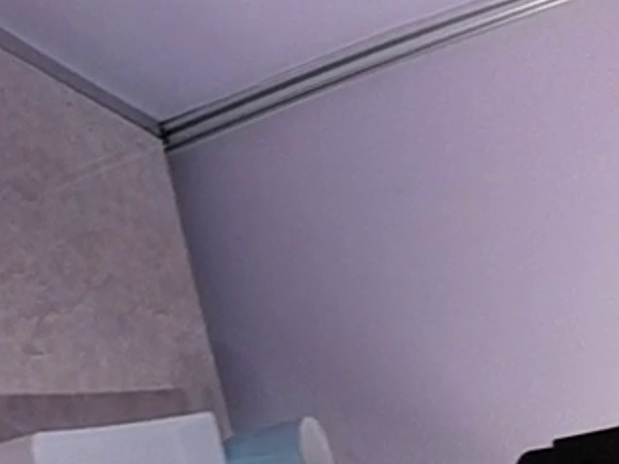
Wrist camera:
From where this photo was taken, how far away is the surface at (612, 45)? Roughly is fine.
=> 76 cm.
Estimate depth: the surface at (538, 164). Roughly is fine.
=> Looks like 76 cm.
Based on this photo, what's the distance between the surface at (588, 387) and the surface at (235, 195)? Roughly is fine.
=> It's about 48 cm.
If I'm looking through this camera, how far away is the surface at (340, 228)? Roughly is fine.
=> I'd estimate 82 cm.
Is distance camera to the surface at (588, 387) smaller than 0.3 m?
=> No.
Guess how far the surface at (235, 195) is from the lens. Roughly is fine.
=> Roughly 86 cm from the viewpoint.
